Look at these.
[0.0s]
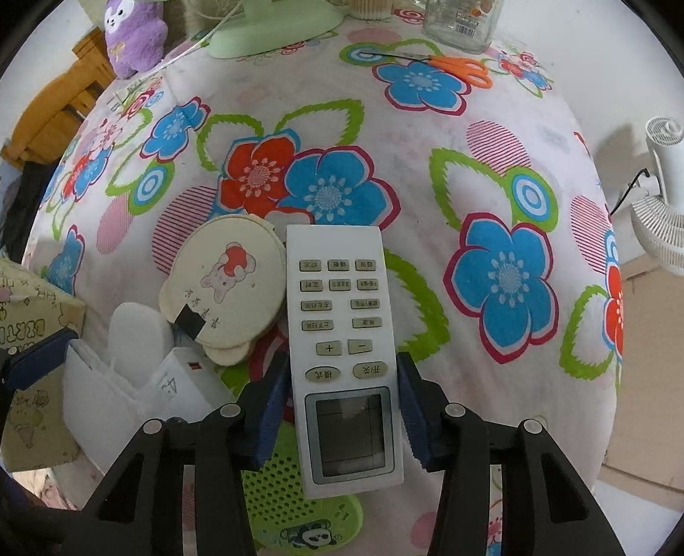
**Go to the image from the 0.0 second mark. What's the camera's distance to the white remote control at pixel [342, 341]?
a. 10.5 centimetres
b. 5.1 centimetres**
a

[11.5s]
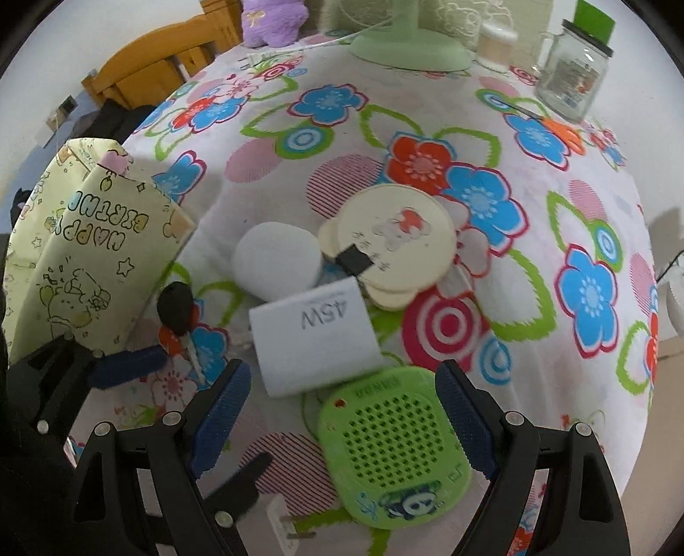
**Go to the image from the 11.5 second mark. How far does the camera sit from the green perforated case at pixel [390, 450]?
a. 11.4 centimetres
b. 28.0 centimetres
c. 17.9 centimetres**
a

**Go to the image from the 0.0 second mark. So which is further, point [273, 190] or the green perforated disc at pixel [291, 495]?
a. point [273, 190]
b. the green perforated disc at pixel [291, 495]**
a

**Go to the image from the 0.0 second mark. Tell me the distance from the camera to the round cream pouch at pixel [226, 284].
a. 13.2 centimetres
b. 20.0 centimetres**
a

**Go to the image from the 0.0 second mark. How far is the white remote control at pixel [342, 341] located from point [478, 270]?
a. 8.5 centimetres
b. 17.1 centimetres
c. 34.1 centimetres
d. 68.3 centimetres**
a

